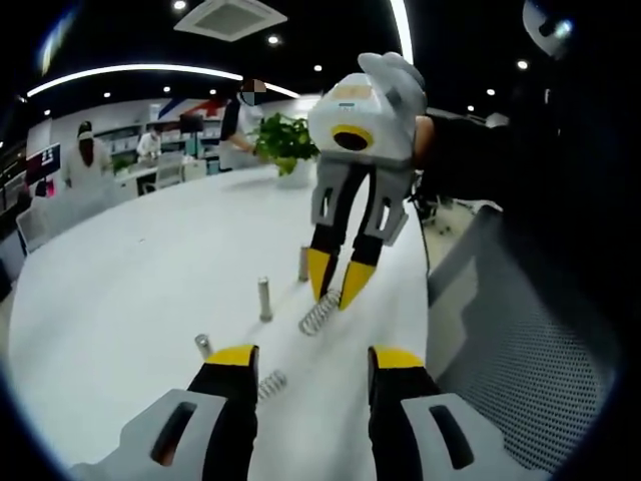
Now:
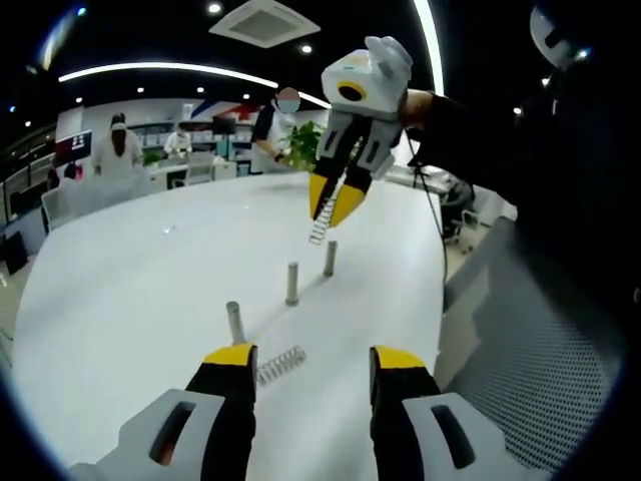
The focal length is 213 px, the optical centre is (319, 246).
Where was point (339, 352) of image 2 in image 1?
[322, 367]
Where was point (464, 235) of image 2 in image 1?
[440, 216]
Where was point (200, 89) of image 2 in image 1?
[167, 88]
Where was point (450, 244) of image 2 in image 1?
[426, 225]
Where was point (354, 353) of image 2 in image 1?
[338, 366]
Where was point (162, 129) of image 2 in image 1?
[130, 133]
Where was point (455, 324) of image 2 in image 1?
[440, 319]
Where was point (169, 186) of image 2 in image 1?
[140, 192]
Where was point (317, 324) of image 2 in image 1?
[297, 337]
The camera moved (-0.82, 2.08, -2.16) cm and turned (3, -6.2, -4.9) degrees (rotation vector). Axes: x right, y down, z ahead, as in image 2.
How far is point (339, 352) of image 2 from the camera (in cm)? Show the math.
Same point in image 1: (322, 367)
Lens distortion: too large to triangulate
Depth by eye ≈ 20.3 cm
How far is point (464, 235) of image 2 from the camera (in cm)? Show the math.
Same point in image 1: (440, 216)
Lens distortion: too large to triangulate
Depth by eye ≈ 312.0 cm
